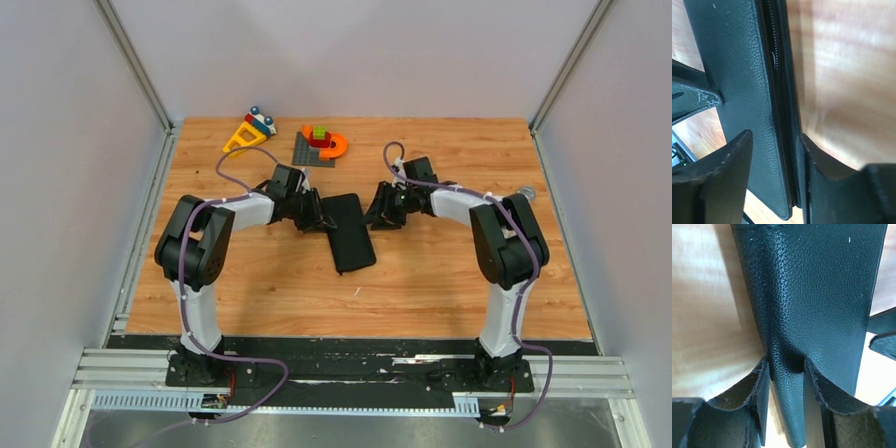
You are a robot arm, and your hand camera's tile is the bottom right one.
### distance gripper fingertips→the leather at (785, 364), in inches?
approximately 0.4 inches

